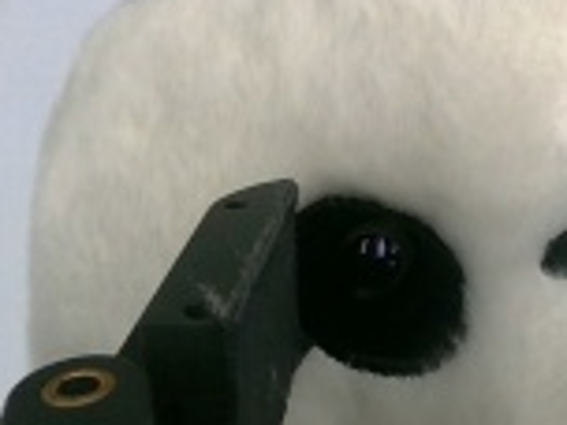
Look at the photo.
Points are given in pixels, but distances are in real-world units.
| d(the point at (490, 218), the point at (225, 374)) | 42 mm |
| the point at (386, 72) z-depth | 111 mm |
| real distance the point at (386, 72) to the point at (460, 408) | 46 mm |
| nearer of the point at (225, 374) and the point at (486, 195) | the point at (225, 374) |
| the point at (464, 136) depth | 98 mm |
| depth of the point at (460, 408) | 99 mm |
